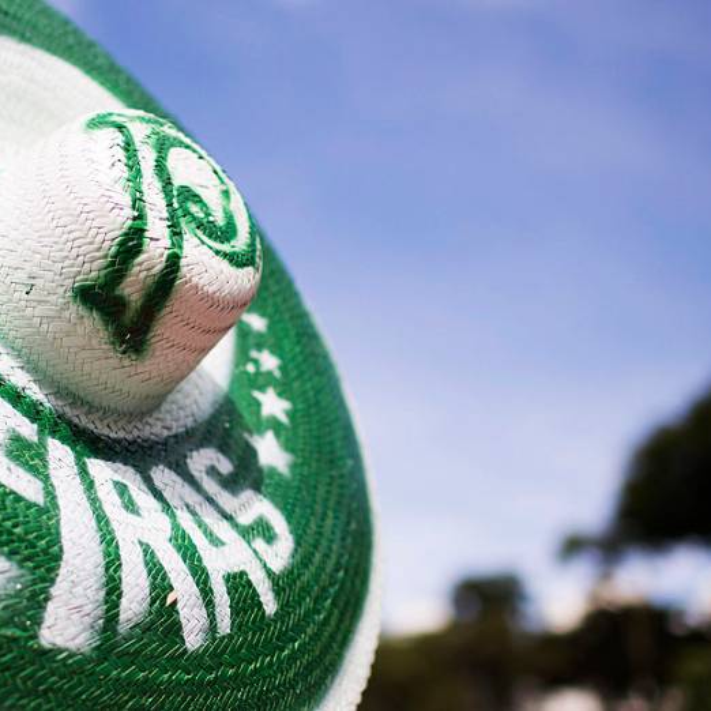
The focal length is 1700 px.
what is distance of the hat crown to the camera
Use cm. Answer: 95.6 cm
